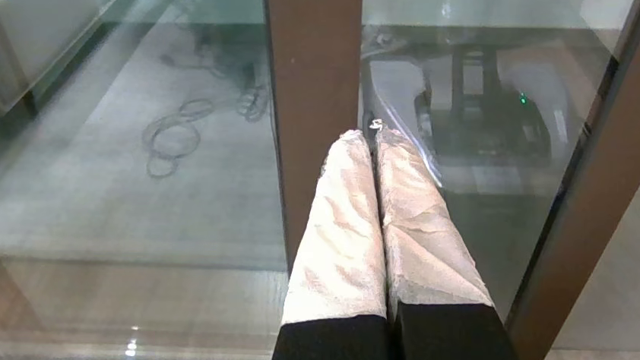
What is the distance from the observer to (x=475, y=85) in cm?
57.0

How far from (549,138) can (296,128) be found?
334 millimetres

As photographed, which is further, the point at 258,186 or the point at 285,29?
the point at 258,186

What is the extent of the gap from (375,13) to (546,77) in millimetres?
226

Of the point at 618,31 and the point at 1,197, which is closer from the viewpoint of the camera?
the point at 618,31

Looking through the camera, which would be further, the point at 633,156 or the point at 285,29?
the point at 633,156

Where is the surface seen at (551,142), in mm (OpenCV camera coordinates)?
(298, -48, 627)

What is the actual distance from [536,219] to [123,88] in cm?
59.4

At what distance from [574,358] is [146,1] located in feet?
3.723

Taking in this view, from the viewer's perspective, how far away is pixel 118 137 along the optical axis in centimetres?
62.0

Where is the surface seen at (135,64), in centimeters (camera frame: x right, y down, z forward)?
(-20.4, -12.7, 54.4)

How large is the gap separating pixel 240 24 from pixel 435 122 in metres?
0.265

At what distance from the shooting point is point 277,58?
462 mm

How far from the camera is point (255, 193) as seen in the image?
67.6cm

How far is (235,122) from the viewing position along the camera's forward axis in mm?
587

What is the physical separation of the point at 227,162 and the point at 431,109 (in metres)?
0.263

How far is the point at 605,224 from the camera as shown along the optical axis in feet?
2.324

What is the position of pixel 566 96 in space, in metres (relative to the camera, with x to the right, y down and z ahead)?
(0.293, -0.100, 0.577)

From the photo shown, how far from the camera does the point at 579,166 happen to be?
64.6 cm

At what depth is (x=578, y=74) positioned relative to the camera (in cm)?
55.5

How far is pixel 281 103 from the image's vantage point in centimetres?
49.9
